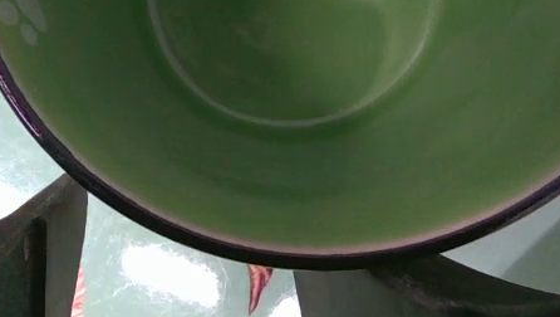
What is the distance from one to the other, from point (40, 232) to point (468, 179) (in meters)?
0.075

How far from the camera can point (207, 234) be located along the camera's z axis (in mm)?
79

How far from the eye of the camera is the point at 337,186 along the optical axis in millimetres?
104

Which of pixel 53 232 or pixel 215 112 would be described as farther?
pixel 215 112

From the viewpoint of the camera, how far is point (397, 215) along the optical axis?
89 mm

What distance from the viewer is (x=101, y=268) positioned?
0.197 metres

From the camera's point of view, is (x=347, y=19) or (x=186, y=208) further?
(x=347, y=19)

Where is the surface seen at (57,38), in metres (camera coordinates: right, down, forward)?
(-0.039, -0.021, 0.089)

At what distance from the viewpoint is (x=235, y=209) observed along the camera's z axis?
0.090 metres

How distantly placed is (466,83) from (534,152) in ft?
0.100

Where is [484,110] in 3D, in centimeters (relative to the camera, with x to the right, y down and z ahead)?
(3.6, -0.9, 10.5)

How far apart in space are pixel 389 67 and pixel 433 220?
2.53 inches

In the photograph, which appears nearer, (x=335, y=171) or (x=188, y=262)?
(x=335, y=171)

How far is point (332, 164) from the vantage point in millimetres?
114

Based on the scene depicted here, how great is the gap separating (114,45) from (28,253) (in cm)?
4.6

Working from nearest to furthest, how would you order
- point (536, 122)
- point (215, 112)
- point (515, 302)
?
point (515, 302)
point (536, 122)
point (215, 112)

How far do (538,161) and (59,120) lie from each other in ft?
0.231

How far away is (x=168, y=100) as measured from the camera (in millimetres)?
121

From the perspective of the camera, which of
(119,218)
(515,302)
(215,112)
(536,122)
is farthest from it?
(119,218)

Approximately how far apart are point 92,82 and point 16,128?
0.109 metres

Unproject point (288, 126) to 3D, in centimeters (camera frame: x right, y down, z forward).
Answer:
(0.1, -0.8, 13.4)

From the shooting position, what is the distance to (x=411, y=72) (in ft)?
0.446

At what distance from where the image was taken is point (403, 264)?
0.287 ft
